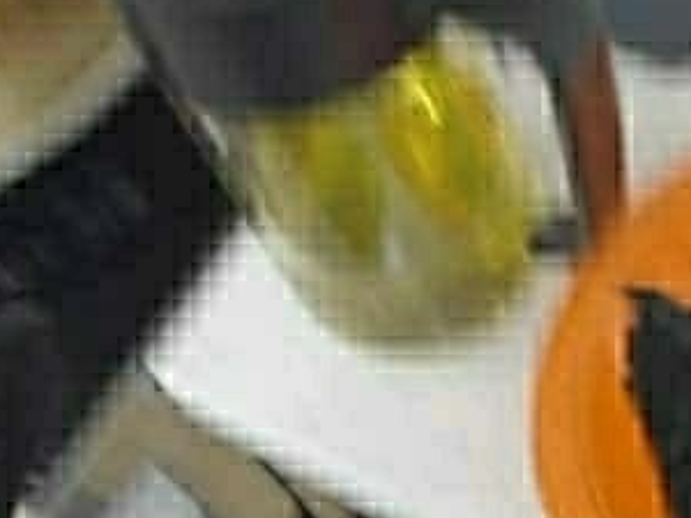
Give me the depth of the point at (505, 21).
Answer:
approximately 11 inches
Need depth of the point at (125, 300) from the camera.
Answer:
approximately 17 inches
How far does the camera sit from the point at (664, 217)?
Answer:
approximately 15 inches
Determine whether the point at (100, 139) or the point at (572, 394) is closer to the camera.
Answer:
the point at (572, 394)
How far is the point at (148, 242) from me, looking through this camera?
Answer:
approximately 17 inches
How far off is the point at (436, 328) from whoever took this picture?
Answer:
approximately 15 inches
In the actual world, the point at (572, 394) is how far from the point at (125, 300)?
Answer:
approximately 5 inches
